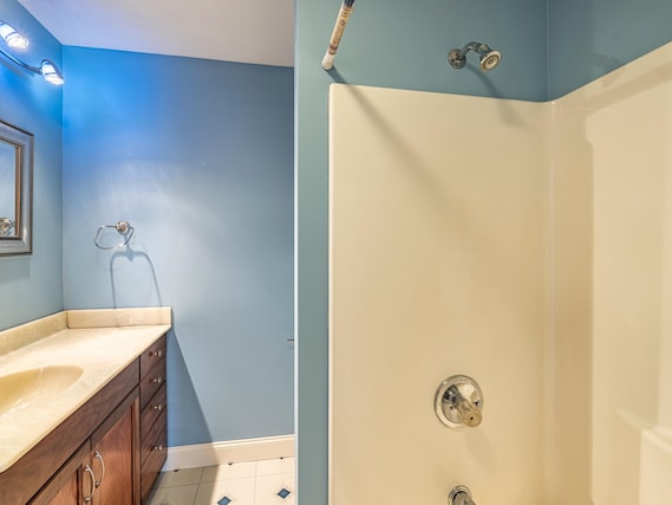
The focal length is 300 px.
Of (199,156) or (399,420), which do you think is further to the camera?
(199,156)

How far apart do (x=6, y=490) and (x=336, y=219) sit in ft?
3.40

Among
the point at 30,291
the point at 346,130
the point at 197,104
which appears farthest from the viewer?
the point at 197,104

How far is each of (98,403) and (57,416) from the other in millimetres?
246

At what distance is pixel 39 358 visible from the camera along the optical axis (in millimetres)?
1268

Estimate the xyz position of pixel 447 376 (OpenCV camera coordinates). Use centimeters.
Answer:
(35, 39, 92)

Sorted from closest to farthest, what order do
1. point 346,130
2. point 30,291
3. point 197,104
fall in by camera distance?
point 346,130 → point 30,291 → point 197,104

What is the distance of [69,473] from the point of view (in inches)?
36.3

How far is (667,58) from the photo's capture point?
0.70 m

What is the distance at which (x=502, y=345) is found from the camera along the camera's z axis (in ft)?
3.13

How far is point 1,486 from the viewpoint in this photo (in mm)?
703

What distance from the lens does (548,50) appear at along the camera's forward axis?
1018 mm

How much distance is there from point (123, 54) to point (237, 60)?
659 mm

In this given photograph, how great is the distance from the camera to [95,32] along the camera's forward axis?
5.34ft

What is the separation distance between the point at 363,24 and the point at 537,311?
1079 millimetres

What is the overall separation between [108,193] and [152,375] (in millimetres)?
1097

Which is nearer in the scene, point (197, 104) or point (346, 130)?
point (346, 130)

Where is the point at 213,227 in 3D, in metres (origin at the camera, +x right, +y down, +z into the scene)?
(-0.78, -0.16, 1.90)

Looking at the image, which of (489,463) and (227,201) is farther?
(227,201)

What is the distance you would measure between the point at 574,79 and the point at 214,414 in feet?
7.95

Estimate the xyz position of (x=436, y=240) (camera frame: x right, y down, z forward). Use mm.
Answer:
(311, -36, 908)

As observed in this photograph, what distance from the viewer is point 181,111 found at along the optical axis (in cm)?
185

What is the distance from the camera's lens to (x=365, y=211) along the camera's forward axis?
877 millimetres
